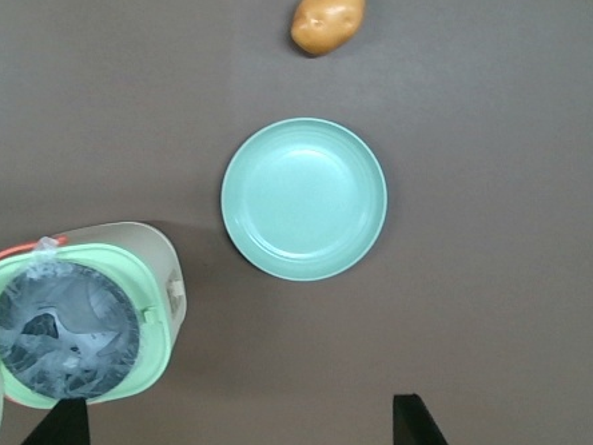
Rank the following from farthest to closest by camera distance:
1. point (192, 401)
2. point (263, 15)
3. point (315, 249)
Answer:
1. point (192, 401)
2. point (315, 249)
3. point (263, 15)

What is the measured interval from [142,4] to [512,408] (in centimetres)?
70.9

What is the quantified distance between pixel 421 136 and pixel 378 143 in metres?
0.053

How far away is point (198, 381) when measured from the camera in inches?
27.15

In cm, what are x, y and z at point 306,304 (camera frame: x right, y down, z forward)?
(1.2, 10.6, 67.3)

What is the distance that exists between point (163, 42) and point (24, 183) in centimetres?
24.7

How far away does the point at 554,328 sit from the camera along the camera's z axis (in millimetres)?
694

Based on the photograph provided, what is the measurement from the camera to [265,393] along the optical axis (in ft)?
2.286

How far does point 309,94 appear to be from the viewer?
621mm

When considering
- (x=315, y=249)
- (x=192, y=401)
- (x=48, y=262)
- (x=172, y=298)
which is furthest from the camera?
(x=192, y=401)

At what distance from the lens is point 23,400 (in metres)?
0.486

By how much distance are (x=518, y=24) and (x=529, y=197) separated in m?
0.210

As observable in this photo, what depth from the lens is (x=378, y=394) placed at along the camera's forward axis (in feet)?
2.308

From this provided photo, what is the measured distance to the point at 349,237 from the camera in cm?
64.7

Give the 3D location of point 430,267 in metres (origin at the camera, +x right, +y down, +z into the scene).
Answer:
(0.172, 0.058, 0.670)

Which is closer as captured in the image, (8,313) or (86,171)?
(8,313)

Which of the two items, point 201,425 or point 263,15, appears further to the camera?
point 201,425

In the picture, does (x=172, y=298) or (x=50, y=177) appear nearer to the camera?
(x=172, y=298)

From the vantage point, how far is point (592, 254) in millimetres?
676

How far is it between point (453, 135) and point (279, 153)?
0.215m

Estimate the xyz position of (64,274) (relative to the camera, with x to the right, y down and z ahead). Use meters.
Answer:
(-0.216, 0.049, 0.471)

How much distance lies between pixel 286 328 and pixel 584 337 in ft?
1.307

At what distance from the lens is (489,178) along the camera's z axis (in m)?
0.651
